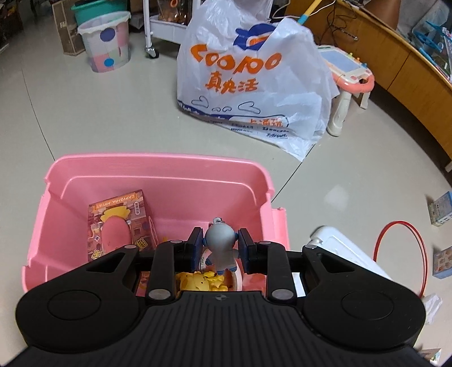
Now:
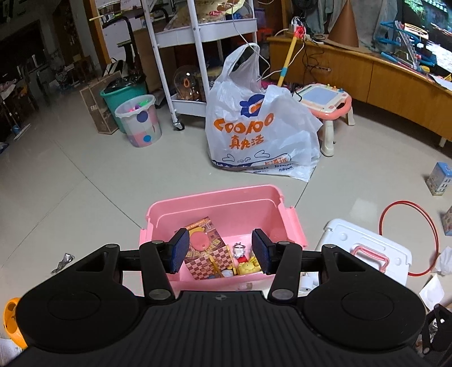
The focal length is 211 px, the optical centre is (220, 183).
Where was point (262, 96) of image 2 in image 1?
[271, 28]
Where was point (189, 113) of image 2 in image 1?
[168, 38]
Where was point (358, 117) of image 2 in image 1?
[371, 103]
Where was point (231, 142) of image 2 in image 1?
[209, 79]
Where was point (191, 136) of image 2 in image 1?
[164, 67]
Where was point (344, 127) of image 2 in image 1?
[354, 107]
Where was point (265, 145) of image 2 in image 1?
[257, 95]
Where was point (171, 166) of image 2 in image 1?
[125, 99]
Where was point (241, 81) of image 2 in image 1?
[246, 7]
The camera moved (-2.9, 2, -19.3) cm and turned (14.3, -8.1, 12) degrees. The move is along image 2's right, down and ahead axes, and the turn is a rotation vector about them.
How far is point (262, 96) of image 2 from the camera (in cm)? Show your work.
Same point in image 1: (271, 28)
Lens distortion: too large to triangulate
Estimated depth ≈ 54.4 cm
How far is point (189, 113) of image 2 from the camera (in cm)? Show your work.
Same point in image 1: (168, 38)
Lens distortion: too large to triangulate
Estimated depth ≈ 83.3 cm
